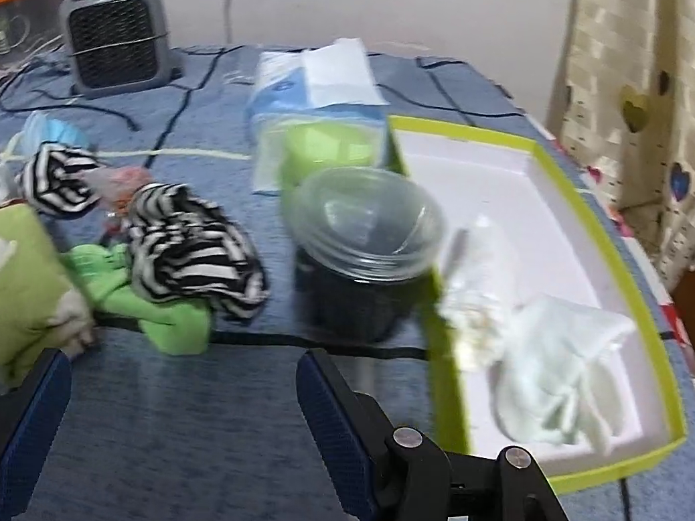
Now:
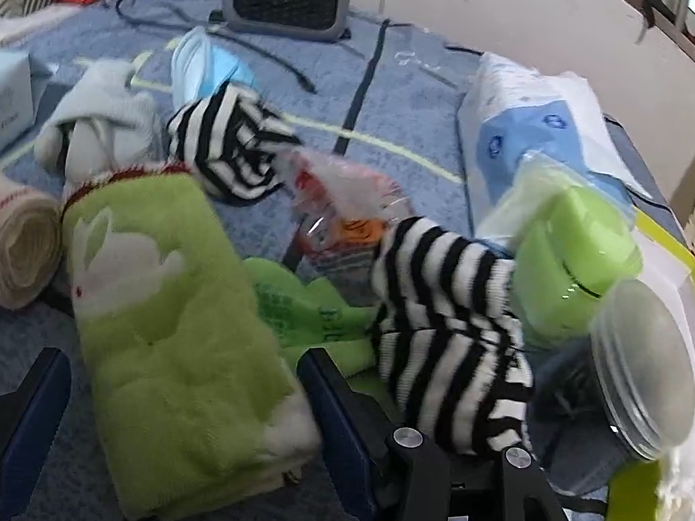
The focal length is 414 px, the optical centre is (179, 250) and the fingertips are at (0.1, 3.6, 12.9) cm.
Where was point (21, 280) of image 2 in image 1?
out of view
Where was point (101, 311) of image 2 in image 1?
out of view
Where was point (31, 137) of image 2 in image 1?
out of view
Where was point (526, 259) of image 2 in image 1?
[282, 191]
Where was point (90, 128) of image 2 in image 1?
out of view
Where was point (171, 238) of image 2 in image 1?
[10, 235]
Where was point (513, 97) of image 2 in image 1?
[266, 80]
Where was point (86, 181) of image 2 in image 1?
out of view
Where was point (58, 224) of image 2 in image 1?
out of view
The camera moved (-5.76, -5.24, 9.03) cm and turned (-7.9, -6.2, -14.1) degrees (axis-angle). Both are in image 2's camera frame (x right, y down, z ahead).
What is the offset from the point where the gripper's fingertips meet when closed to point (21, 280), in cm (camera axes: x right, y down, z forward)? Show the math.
Match in image 1: out of view, so can't triangulate
Estimated depth ≈ 13.8 cm
Right of the camera ≈ -5.6 cm
Down from the camera ≈ 1.0 cm
Offset = (right, down, depth) − fingertips = (-5.6, 1.0, 13.8) − (0.1, 3.6, 12.9) = (-5.7, -2.6, 0.9) cm
Is that point where the fingertips would close? no
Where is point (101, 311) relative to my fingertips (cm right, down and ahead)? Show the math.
Match in image 1: out of view, so can't triangulate
Estimated depth ≈ 11.9 cm
Right of the camera = (x − centre x) × depth / focal length = (101 − 179) × 11.9 / 414 = -2.2 cm
Down from the camera = (y − centre y) × depth / focal length = (311 − 250) × 11.9 / 414 = 1.8 cm
Offset = (right, down, depth) − fingertips = (-2.2, 1.8, 11.9) − (0.1, 3.6, 12.9) = (-2.3, -1.8, -1.0) cm
Is that point where the fingertips would close? no
